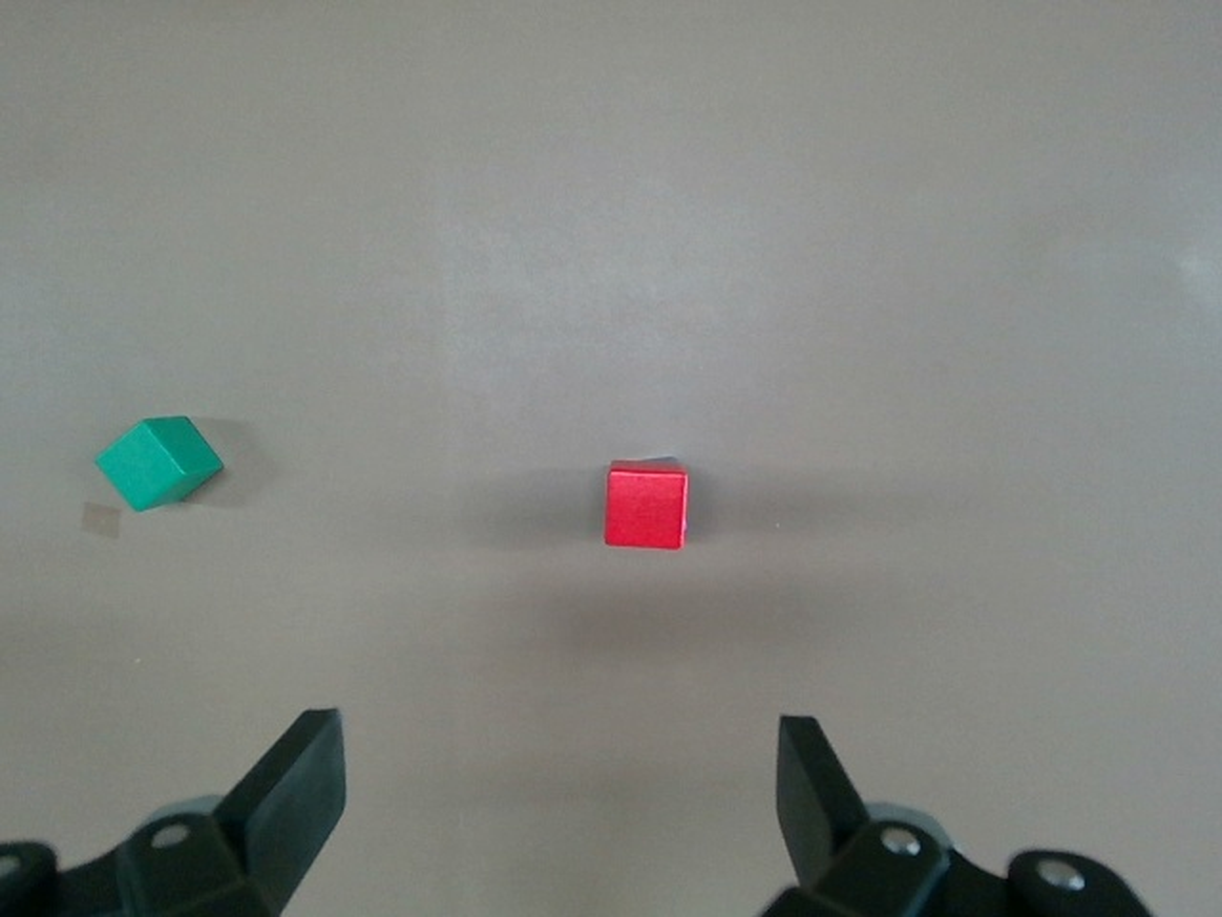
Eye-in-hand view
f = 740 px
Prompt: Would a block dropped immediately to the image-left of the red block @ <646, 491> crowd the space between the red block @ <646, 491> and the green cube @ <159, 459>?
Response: yes

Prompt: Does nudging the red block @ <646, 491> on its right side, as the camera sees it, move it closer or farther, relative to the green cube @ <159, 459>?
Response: closer

